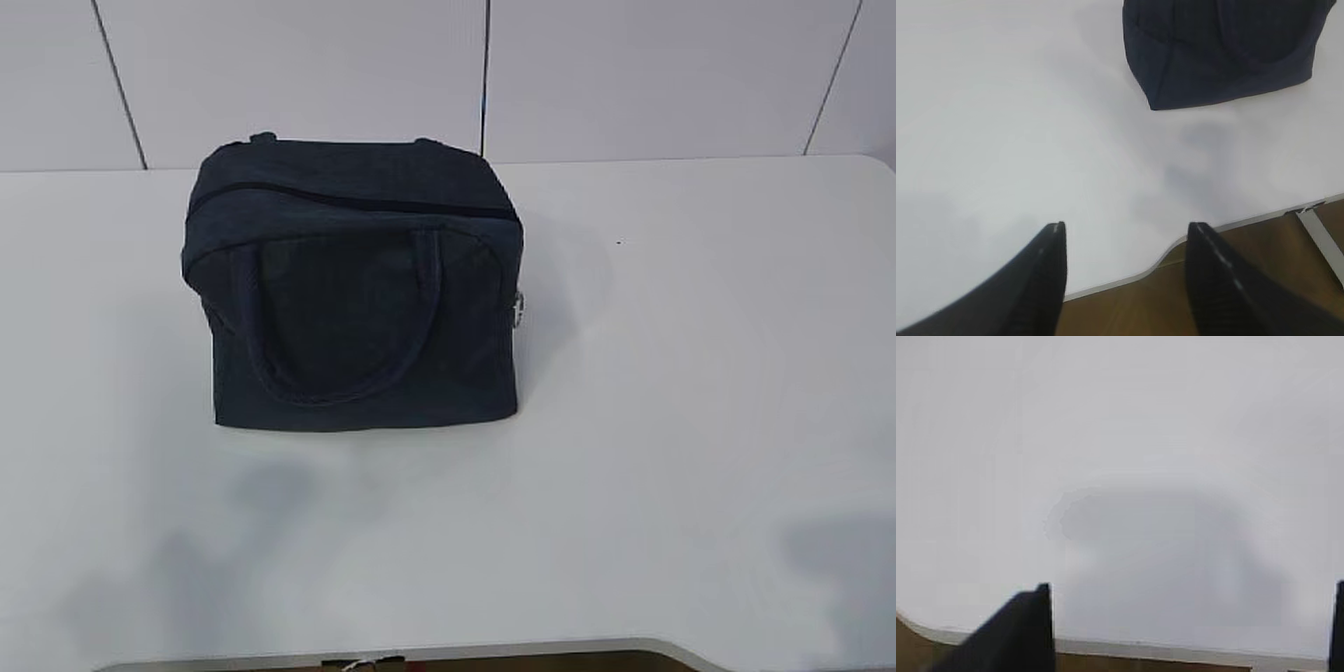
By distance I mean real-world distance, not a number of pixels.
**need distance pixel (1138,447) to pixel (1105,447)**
About 2.0 cm apart.

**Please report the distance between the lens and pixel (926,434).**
40.7 cm.

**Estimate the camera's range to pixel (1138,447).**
Approximately 39.8 cm.

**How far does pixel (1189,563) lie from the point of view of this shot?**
Maybe 35.2 cm.

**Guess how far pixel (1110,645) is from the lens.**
33.3 cm, roughly.

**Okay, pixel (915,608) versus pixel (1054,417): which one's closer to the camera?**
Pixel (915,608) is closer to the camera.

